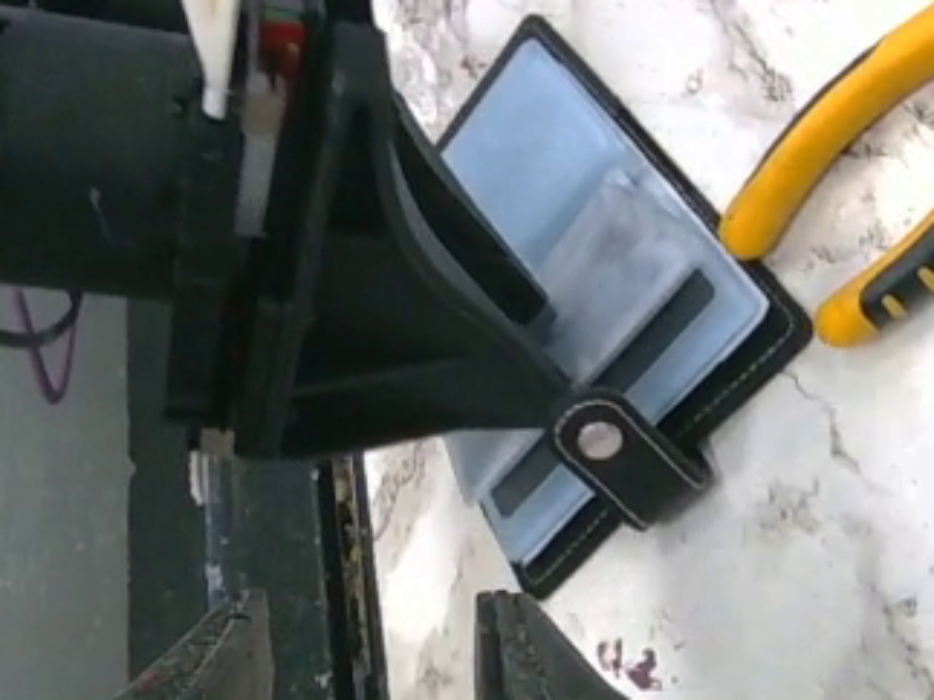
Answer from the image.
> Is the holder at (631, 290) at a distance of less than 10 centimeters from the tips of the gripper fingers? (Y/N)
N
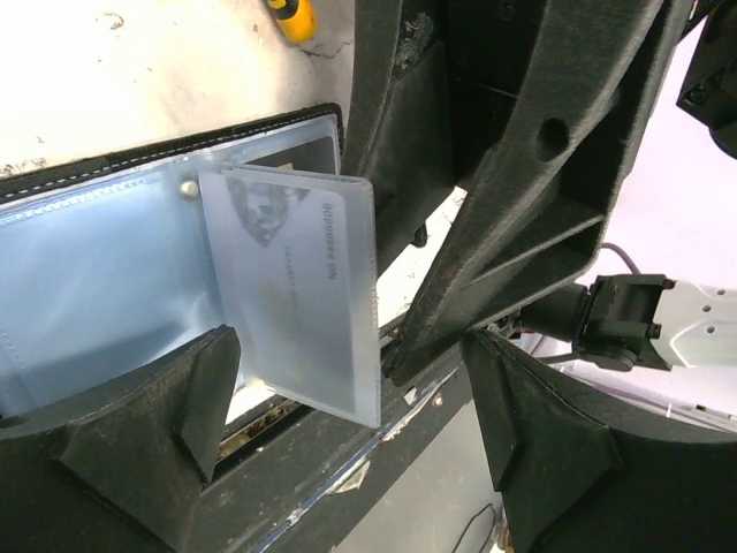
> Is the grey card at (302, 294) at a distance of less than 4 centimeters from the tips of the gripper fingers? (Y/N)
Y
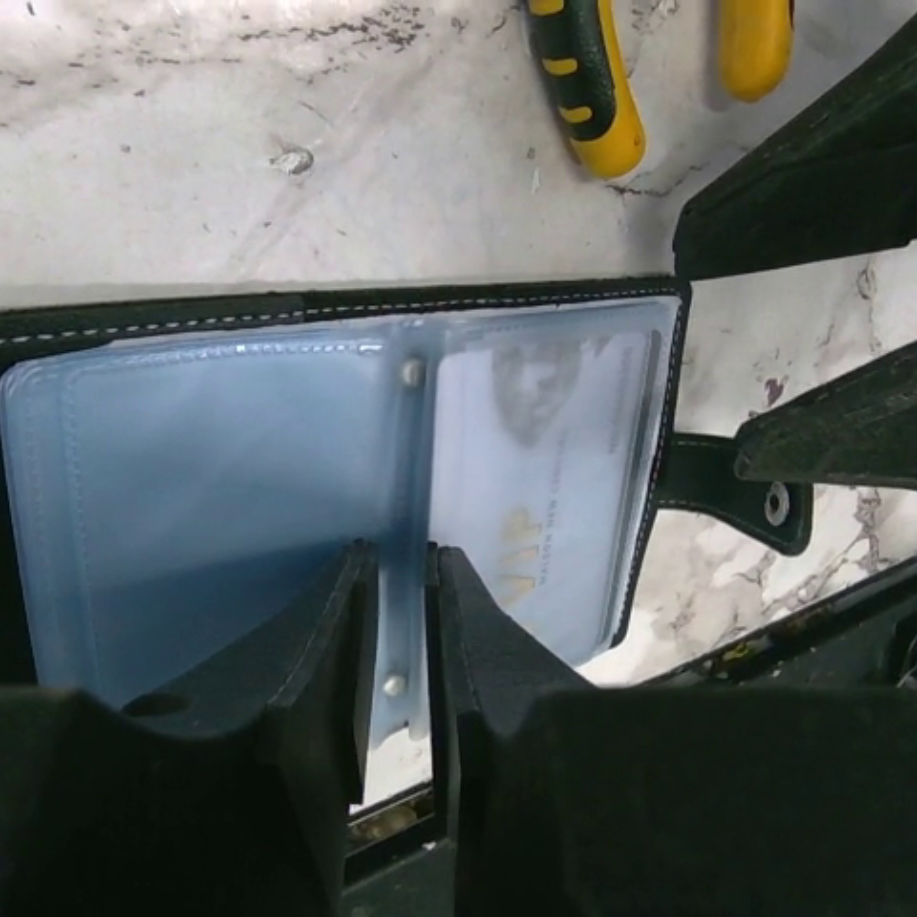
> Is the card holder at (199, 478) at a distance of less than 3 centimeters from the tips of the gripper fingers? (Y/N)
N
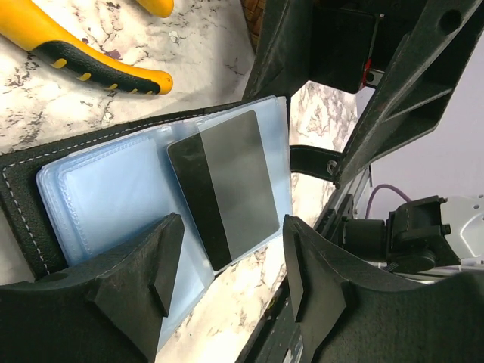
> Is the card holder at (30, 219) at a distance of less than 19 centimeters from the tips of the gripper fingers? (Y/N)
Y
